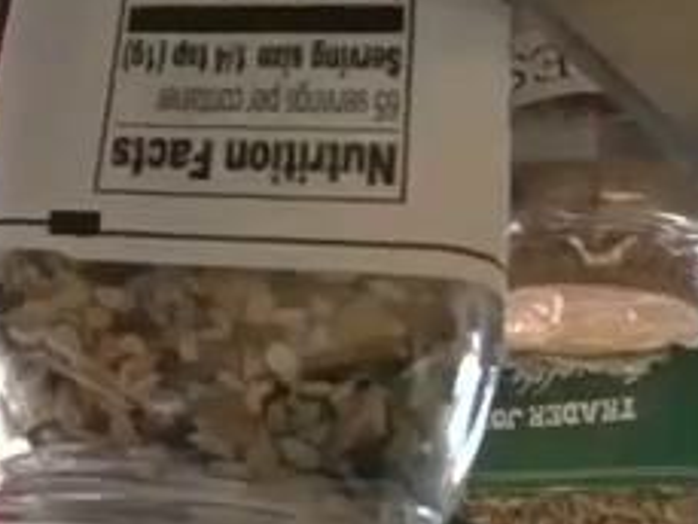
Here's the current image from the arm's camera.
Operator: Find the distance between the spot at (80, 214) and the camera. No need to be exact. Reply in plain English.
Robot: Along the camera's viewing axis, the spot at (80, 214) is 8 centimeters out.
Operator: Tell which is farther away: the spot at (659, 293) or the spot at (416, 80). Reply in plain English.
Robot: Ranking the spot at (659, 293) and the spot at (416, 80) by depth, the farther comes out as the spot at (659, 293).
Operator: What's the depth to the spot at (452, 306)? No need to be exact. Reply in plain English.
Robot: From the lens, the spot at (452, 306) is about 8 centimeters away.
